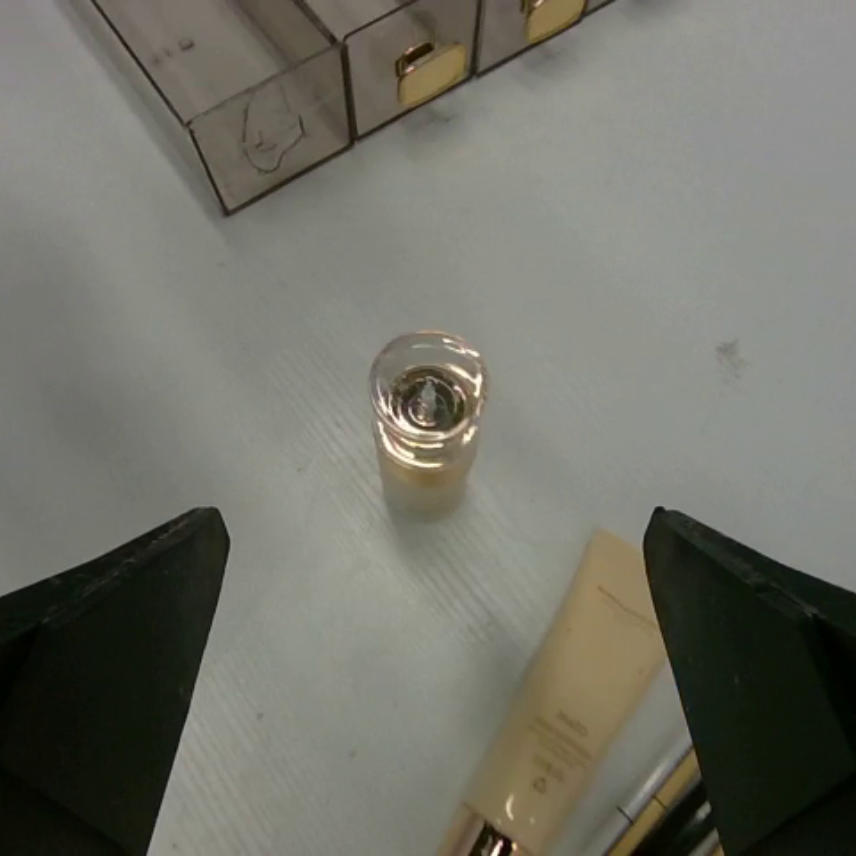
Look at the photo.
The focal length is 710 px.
> Say the beige tube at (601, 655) is blown rightward. Does it drift toward the edge or the middle of the image?
A. the edge
B. the middle
A.
> From the camera's view, which side of the beige tube, right or left, is farther from the gripper?
A. right
B. left
A.
